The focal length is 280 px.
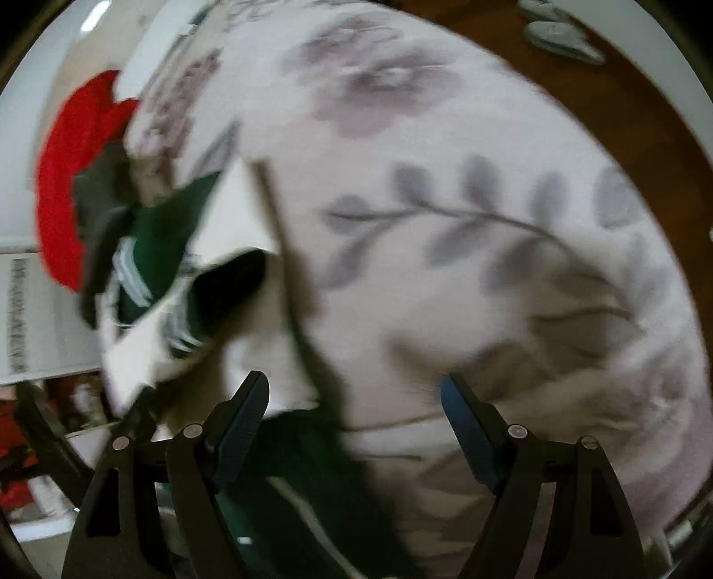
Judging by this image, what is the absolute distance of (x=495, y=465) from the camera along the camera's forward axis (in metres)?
0.06

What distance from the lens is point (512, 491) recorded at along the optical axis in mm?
46

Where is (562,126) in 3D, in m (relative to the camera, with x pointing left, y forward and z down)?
(-0.133, 0.113, -0.113)

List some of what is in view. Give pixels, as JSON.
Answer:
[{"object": "jacket", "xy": [156, 249]}, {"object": "brown wooden floor", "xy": [645, 112]}, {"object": "red garment", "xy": [67, 178]}]

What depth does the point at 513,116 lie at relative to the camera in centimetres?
12.9

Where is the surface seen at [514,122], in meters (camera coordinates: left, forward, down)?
(-0.102, 0.129, -0.116)

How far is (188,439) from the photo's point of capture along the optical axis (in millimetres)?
64

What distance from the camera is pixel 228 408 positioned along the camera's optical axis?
84mm

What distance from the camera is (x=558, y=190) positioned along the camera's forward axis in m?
0.12

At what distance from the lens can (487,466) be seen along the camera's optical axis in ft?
0.22

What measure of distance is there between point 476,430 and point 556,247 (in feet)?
0.38

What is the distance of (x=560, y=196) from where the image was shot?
0.12 m
